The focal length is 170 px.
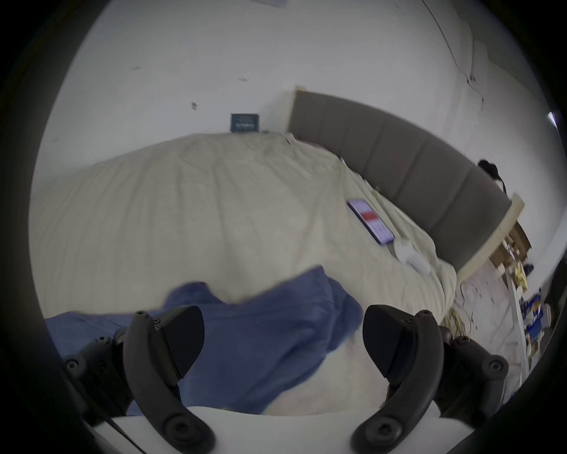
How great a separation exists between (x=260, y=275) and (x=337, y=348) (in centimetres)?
17.4

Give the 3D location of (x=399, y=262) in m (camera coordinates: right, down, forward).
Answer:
(0.290, 0.088, 0.353)

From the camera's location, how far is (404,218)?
17.18 inches

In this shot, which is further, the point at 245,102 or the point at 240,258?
the point at 245,102

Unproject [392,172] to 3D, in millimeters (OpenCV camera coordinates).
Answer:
(362, -185, 464)

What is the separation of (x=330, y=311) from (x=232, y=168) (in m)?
0.481

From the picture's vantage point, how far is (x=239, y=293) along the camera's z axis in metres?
0.245

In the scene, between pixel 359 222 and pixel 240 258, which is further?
pixel 359 222

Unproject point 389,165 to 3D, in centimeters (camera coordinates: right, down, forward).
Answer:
(35.6, -21.0, 46.8)

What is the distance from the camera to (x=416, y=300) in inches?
10.92

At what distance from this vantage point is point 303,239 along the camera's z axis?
347 millimetres

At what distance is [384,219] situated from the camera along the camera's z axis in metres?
0.453

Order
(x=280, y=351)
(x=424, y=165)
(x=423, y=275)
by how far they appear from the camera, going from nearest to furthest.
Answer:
(x=280, y=351)
(x=423, y=275)
(x=424, y=165)

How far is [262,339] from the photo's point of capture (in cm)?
19.2

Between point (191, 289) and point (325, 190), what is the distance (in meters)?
0.435

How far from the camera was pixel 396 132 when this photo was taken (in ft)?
1.340

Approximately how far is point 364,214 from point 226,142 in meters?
0.655

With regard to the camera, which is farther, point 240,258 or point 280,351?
point 240,258

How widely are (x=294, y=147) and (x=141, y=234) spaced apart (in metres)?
0.678

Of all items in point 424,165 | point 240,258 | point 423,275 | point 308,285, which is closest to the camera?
point 308,285

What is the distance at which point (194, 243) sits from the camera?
28.6 centimetres

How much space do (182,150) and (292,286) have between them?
2.241 ft

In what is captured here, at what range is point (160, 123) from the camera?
62.3cm
